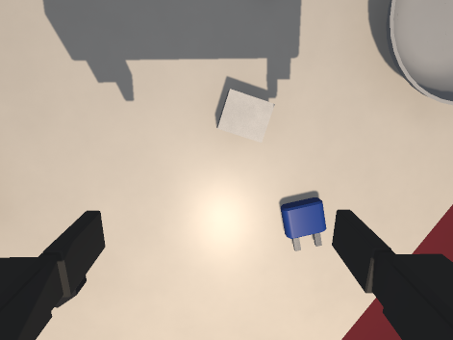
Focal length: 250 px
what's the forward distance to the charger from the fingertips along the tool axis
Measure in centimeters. 11.4 centimetres forward.
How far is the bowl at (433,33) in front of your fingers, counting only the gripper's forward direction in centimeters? Close to 15.0 centimetres.
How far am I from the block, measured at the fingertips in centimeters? 12.2 centimetres from the fingertips.
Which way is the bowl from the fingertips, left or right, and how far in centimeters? 20.0 centimetres right.
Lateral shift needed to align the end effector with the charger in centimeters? My estimate is 8.2 centimetres right.
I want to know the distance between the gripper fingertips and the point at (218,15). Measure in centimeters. Estimated at 19.0 centimetres.
